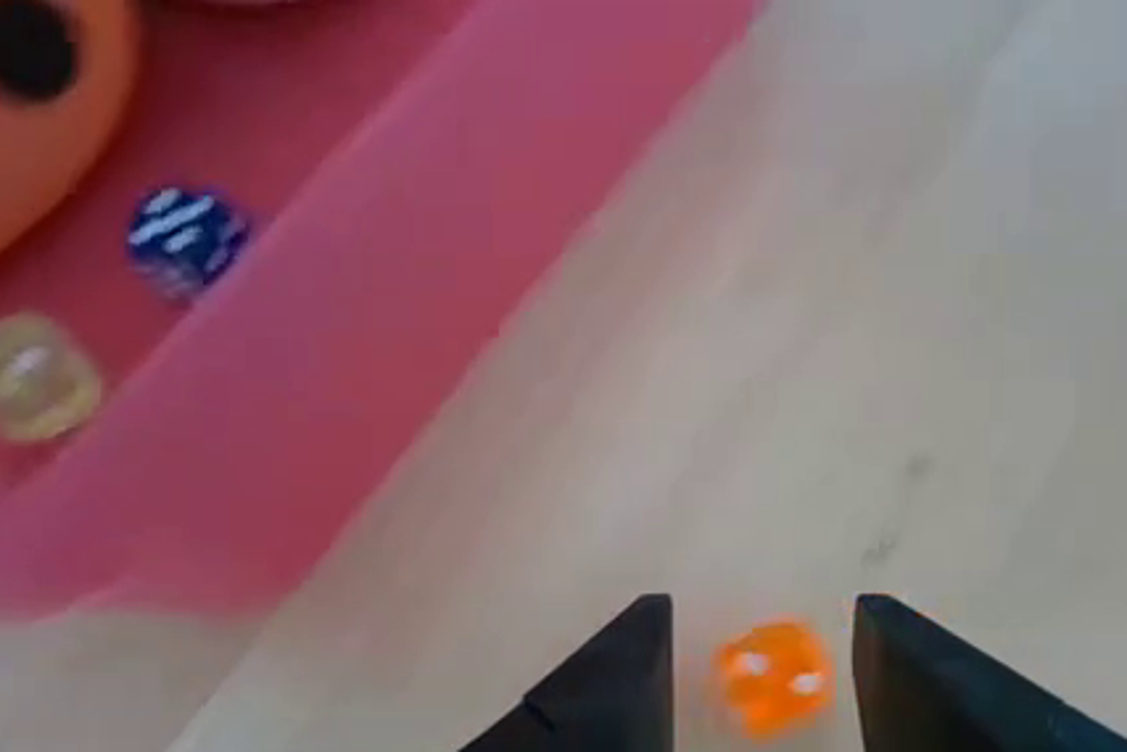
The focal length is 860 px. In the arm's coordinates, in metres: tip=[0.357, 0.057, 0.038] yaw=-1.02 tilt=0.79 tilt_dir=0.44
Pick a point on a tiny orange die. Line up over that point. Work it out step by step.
Tiny orange die: at (766, 671)
Spot straight below the gripper: (721, 680)
Error right in the image ~ 0.008 m
Error up in the image ~ 0.001 m
Image right, in the arm's axes = (cos(yaw), sin(yaw)) = (cos(-1.02), sin(-1.02)) = (0.523, -0.852)
Image up, in the arm's axes = (-sin(yaw), cos(yaw)) = (0.852, 0.523)
Move = error right * image right + error up * image up = 0.008 * (0.523, -0.852) + 0.001 * (0.852, 0.523) = (0.005, -0.006) m
Target = tip + move = (0.357, 0.057) + (0.005, -0.006) = (0.362, 0.051) m
Distance to move = sqrt(0.005**2 + (-0.006)**2) = 0.008 m
Lined up already (within 0.02 m)? 0.008 < 0.02, so yes
